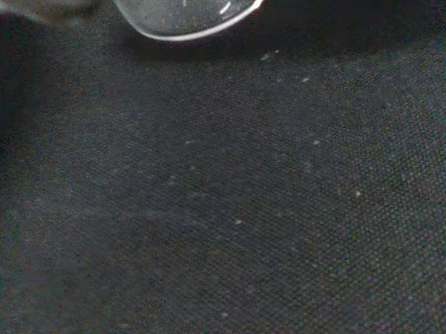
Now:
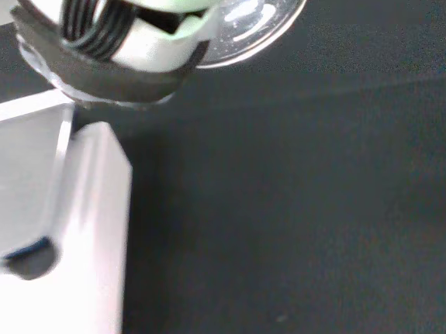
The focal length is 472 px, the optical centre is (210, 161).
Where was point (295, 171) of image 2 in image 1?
out of view
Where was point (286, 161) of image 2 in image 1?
out of view
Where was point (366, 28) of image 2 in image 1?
out of view
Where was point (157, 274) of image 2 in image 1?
[23, 45]
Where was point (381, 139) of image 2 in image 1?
out of view
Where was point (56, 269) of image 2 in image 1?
out of view
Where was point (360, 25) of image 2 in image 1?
out of view
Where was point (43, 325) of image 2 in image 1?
out of view
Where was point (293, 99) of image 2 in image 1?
out of view
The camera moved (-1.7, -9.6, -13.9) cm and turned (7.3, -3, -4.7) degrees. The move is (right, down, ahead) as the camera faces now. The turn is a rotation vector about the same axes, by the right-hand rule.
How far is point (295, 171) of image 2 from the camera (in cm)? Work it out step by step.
Match in image 1: out of view, so can't triangulate
Depth ≈ 34.6 cm
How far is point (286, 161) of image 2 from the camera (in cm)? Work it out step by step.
Match in image 1: out of view, so can't triangulate
Depth ≈ 35.6 cm
